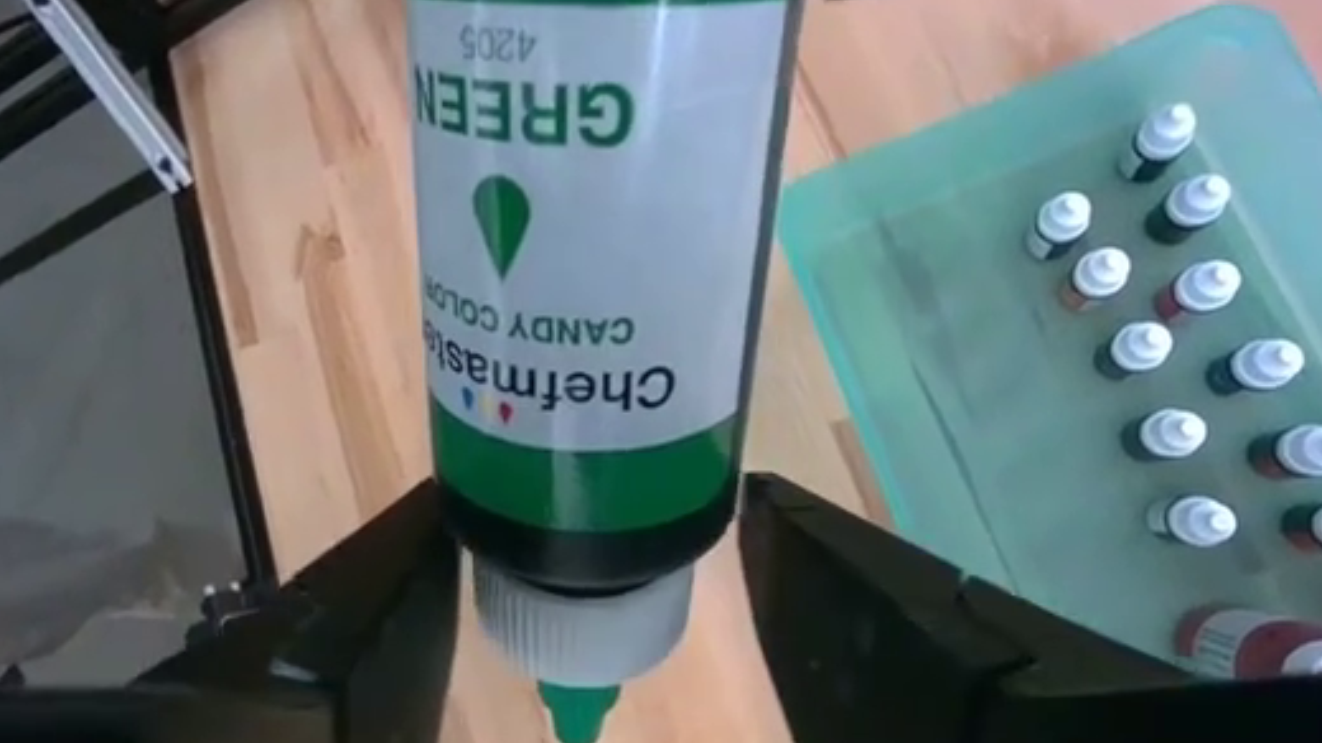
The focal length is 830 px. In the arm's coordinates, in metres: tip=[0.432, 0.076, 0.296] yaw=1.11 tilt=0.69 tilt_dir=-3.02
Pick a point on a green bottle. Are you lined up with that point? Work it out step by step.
Green bottle: at (593, 227)
Spot straight below the gripper: (620, 517)
Offset right in the picture ≈ 0.015 m, ignoring height (the point only appears left of the landing spot because of the viewpoint)
Offset up in the picture ≈ 0.020 m
Picture right, in the arm's axes = (cos(yaw), sin(yaw)) = (cos(1.11), sin(1.11)) = (0.445, 0.896)
Picture up, in the arm's axes = (-sin(yaw), cos(yaw)) = (-0.896, 0.445)
Move = offset right × picture right + offset up × picture up = 0.015 × (0.445, 0.896) + 0.020 × (-0.896, 0.445) = (-0.011, 0.022) m
Target = tip + move = (0.432, 0.076) + (-0.011, 0.022) = (0.421, 0.098) m
Length of the move = √((-0.011)² + 0.022²) = 0.025 m
Lined up (within 0.02 m)? 0.025 ≥ 0.02, so no
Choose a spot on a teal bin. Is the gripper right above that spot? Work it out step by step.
Teal bin: at (888, 245)
Spot straight below the gripper: (620, 517)
Offset right in the picture ≈ 0.032 m
Offset up in the picture ≈ 0.136 m
Picture right, in the arm's axes = (cos(yaw), sin(yaw)) = (cos(1.11), sin(1.11)) = (0.445, 0.896)
Picture up, in the arm's axes = (-sin(yaw), cos(yaw)) = (-0.896, 0.445)
Move = offset right × picture right + offset up × picture up = 0.032 × (0.445, 0.896) + 0.136 × (-0.896, 0.445) = (-0.108, 0.089) m
Target = tip + move = (0.432, 0.076) + (-0.108, 0.089) = (0.324, 0.165) m
Length of the move = √((-0.108)² + 0.089²) = 0.140 m
Lined up (within 0.02 m)? 0.140 ≥ 0.02, so no
